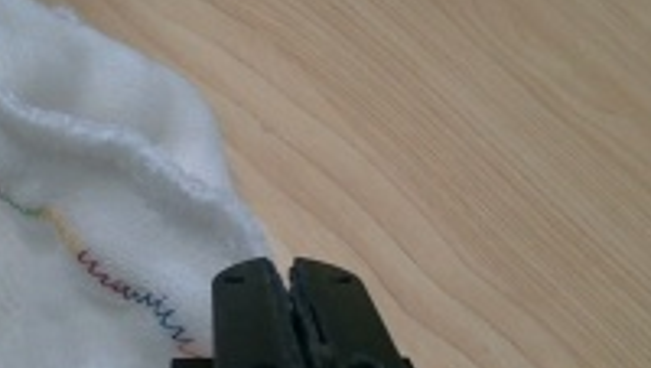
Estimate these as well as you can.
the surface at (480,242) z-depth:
0.22 meters.
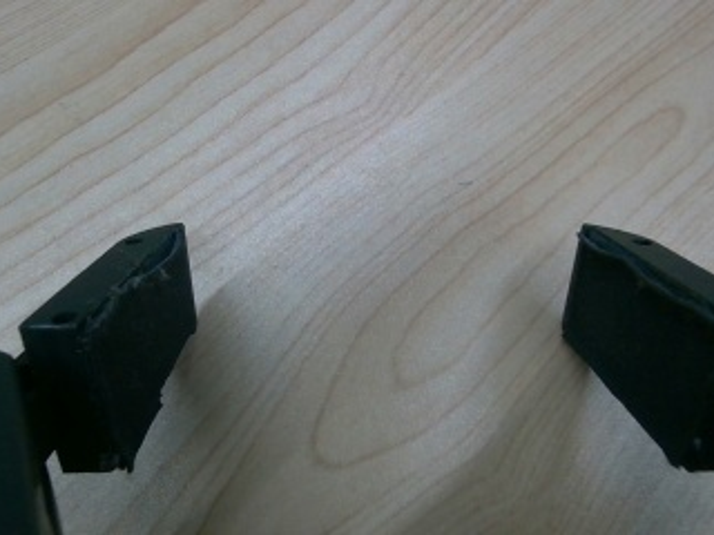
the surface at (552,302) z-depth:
0.11 meters.
